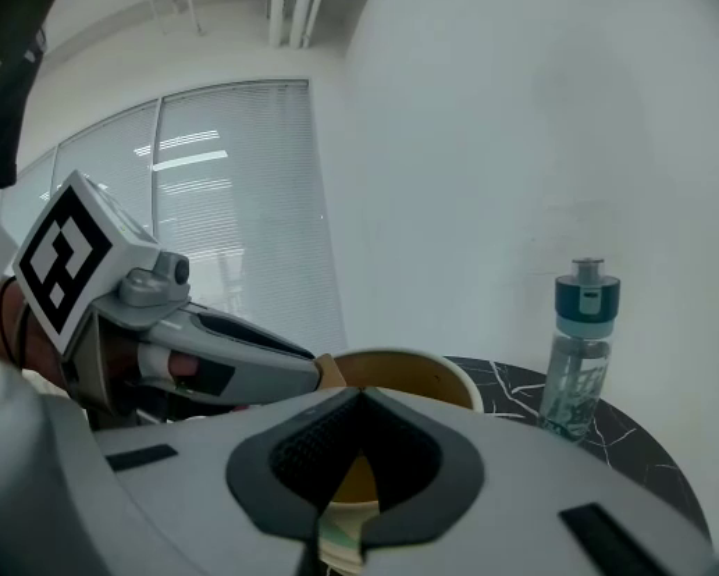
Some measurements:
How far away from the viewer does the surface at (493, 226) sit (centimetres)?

Roughly 51.0 cm

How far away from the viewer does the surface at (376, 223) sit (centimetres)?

Roughly 111.3 cm

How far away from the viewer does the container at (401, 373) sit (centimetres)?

Roughly 22.6 cm

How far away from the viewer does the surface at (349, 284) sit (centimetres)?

Roughly 128.8 cm

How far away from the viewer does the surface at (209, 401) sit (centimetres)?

Roughly 9.2 cm

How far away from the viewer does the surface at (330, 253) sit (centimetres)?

Roughly 129.7 cm

